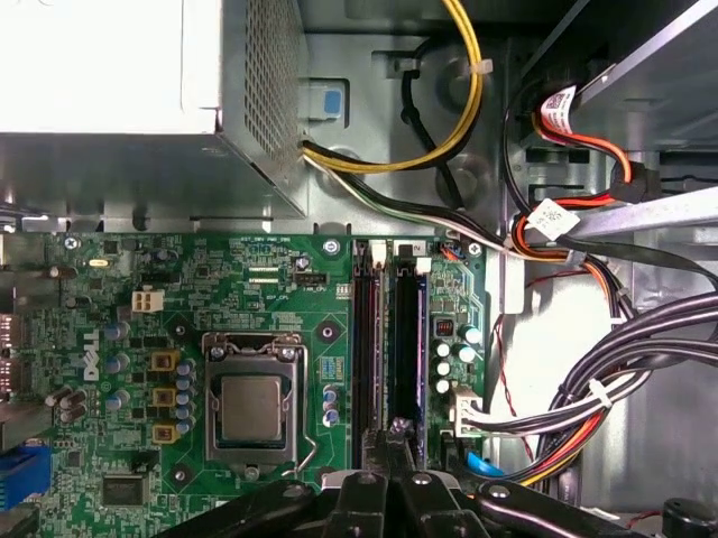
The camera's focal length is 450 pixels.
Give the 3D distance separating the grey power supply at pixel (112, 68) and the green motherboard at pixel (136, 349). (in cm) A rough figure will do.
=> 18
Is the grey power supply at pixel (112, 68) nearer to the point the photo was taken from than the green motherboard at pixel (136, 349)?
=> Yes
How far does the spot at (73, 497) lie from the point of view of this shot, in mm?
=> 227
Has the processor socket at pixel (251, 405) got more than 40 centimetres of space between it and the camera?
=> No
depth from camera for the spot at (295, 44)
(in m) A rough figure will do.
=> 0.19
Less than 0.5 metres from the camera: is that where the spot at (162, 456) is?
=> Yes
